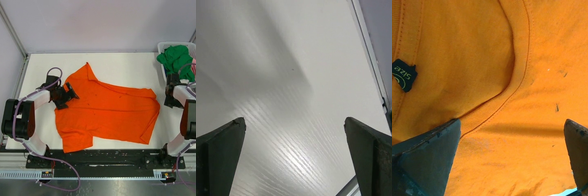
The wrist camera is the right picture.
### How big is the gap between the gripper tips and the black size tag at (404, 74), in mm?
85 millimetres

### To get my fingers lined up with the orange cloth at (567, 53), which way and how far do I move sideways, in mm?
58 millimetres to the right

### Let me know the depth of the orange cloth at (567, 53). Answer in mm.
179 millimetres

